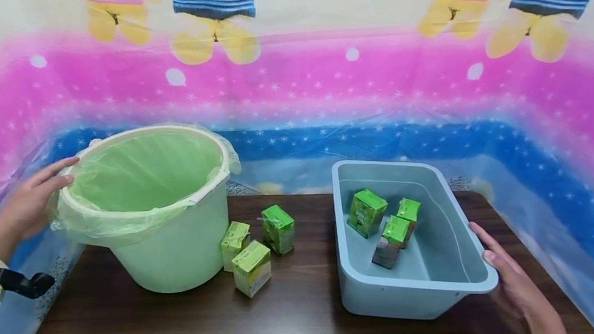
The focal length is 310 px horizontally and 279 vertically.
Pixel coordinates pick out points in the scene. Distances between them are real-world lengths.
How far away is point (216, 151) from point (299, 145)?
25.5 centimetres

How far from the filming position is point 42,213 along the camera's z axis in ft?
1.365

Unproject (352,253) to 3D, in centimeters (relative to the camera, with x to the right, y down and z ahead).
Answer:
(12.6, 22.0, 72.6)

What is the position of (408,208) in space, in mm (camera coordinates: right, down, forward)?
(234, 97, 678)

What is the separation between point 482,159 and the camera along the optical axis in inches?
34.13

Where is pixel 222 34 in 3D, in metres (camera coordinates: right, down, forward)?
(-0.139, -0.273, 0.573)

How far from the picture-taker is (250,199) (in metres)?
0.829

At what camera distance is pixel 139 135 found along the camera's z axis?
1.872 ft

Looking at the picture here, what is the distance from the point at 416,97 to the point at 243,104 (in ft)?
1.287

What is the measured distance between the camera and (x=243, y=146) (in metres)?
0.746

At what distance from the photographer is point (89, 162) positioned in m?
0.509

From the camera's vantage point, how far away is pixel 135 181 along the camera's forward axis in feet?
2.004

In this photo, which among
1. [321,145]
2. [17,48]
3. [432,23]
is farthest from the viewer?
[321,145]

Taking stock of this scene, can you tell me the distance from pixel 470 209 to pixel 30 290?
37.64 inches

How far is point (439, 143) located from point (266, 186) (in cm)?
45.2

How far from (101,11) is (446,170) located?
2.857 ft

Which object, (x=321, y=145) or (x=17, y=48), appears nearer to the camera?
(x=17, y=48)

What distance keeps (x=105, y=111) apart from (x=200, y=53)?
0.270 m

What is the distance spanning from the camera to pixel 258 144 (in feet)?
2.443

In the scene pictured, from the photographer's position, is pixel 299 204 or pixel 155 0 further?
pixel 299 204

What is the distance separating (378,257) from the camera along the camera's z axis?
662 mm

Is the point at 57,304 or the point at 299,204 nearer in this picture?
the point at 57,304

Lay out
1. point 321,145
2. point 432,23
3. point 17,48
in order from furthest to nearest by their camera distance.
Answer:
point 321,145, point 432,23, point 17,48
